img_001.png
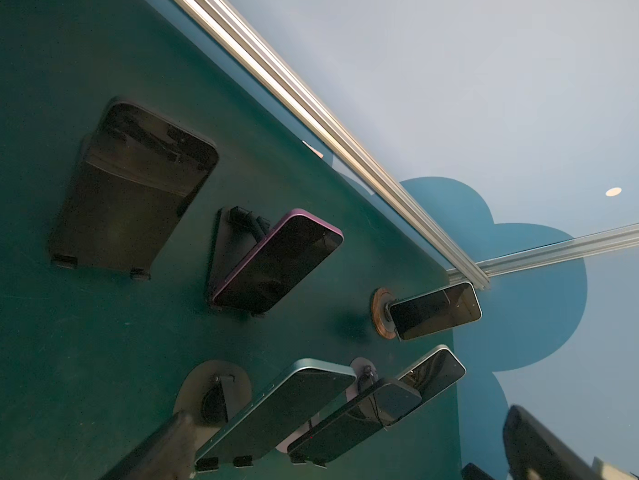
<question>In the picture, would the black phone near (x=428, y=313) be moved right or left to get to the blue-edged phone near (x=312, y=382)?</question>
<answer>left</answer>
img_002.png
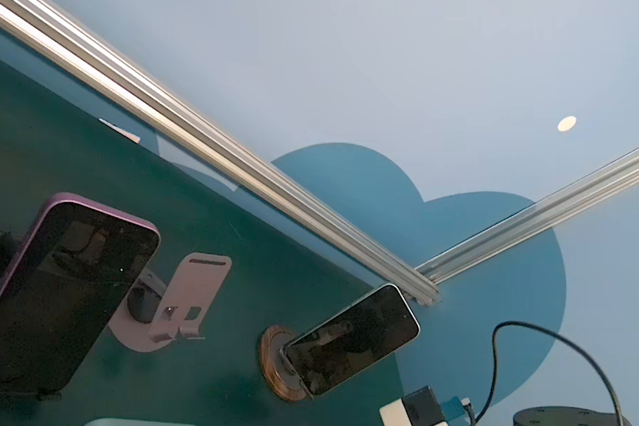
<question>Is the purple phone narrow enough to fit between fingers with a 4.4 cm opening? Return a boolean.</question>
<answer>false</answer>
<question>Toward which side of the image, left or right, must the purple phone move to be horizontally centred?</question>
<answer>right</answer>
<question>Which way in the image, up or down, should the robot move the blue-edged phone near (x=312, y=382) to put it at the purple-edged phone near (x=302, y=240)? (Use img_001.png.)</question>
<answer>up</answer>
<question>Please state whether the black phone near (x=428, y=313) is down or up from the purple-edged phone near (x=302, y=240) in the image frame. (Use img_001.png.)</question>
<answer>down</answer>
